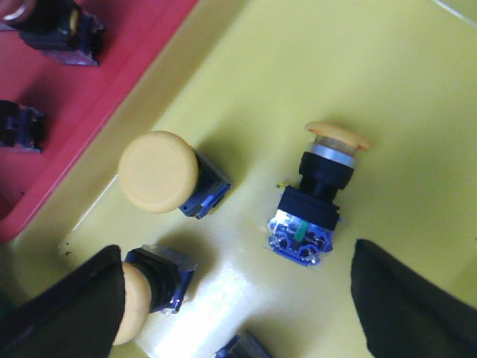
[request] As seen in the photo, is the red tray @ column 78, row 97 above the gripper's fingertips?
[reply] yes
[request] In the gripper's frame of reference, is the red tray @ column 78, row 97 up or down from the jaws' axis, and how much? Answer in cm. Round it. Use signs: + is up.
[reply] 3
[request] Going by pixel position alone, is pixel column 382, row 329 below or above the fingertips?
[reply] below
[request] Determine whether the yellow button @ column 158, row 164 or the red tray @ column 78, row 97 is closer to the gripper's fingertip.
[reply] yellow button
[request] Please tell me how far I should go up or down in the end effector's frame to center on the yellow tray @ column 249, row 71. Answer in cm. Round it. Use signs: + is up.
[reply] 5
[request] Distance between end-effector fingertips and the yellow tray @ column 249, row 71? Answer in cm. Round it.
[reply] 16
